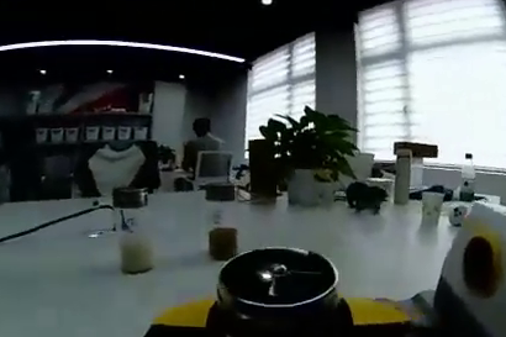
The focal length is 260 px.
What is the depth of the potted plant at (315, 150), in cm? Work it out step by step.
True size ≈ 30.4 cm
Edges: (302, 116), (332, 191)
Size in the image = √((332 - 302)² + (191 - 116)²) = 81 px
Distance from the camera = focal length × true size / size in the image = 260 × 30.4 / 81 = 97.6 cm
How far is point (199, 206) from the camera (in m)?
0.85
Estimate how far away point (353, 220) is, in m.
0.72
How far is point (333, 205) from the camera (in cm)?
95.7
